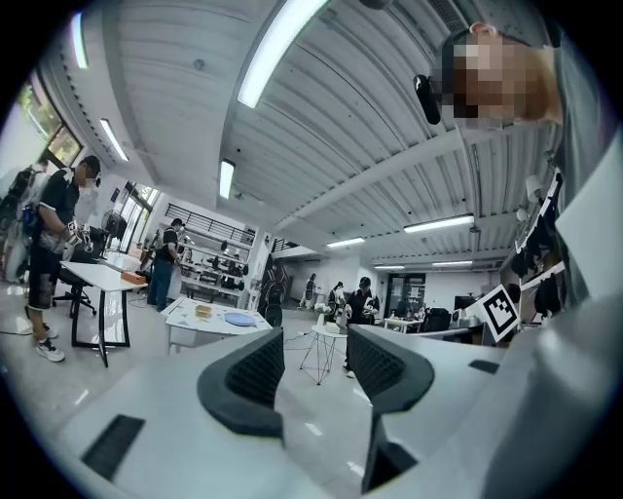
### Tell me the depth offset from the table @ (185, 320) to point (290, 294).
4.46 m

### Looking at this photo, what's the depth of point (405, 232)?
3.14 m

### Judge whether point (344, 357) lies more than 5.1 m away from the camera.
no

